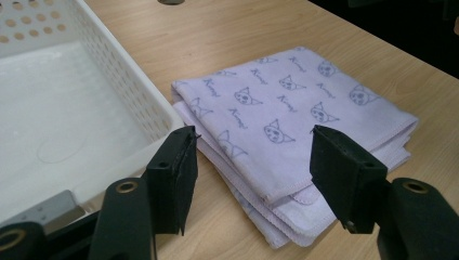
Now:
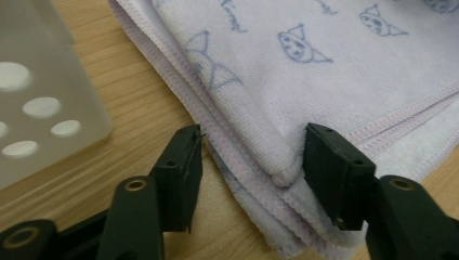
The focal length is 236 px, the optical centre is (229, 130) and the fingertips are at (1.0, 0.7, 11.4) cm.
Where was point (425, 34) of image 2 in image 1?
[350, 119]
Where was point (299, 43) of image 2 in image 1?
[276, 132]
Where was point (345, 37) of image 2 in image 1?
[302, 125]
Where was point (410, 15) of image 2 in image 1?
[341, 107]
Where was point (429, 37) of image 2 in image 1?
[352, 121]
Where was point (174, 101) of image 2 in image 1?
[214, 172]
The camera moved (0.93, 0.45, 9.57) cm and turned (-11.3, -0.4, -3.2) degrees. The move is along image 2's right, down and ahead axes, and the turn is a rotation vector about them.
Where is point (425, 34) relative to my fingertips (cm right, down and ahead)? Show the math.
Same point in image 1: (350, 119)
Lens distortion: small
Without the rotation = (350, 119) rotated by (11.3, 0.4, 3.2) degrees = (357, 78)
Disparity in x = 357 − 425 = -68 px
Pixels from centre = 357 − 229 = 128 px
Depth = (focal length × move right − pixels from centre × move ahead) ÷ disparity = (236 × 0.93 − 128 × 9.57) ÷ (-68) = (219.48 − 1224.96) ÷ (-68) = -1005.48 ÷ (-68) = 14.8 cm
Right of the camera ≈ 12.5 cm
Down from the camera ≈ -6.1 cm
Offset = (right, down, depth) − fingertips = (12.5, -6.1, 14.8) − (1.0, 0.7, 11.4) = (11.5, -6.8, 3.4) cm
If I closed now, would that point be between the fingertips? no
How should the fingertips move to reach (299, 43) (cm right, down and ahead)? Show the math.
Same point in image 1: (276, 132)
Lens distortion: small
Without the rotation = (276, 132) rotated by (11.3, 0.4, 3.2) degrees = (280, 88)
Disparity in y = 88 − 43 = 45 px
Pixels from centre = 88 − 130 = -42 px
Depth = (focal length × move down − pixels from centre × move ahead) ÷ disparity = (236 × 0.45 − (-42) × 9.57) ÷ 45 = (106.2 − (-401.94)) ÷ 45 = 508.14 ÷ 45 = 11.3 cm
Right of the camera = (x − centre x) × depth ÷ focal length = (299 − 229) × 11.3 ÷ 236 = 3.4 cm
Down from the camera = (y − centre y) × depth ÷ focal length = (43 − 130) × 11.3 ÷ 236 = -4.2 cm
Offset = (right, down, depth) − fingertips = (3.4, -4.2, 11.3) − (1.0, 0.7, 11.4) = (2.4, -4.9, -0.1) cm
If I closed now, would that point be between the fingertips? no
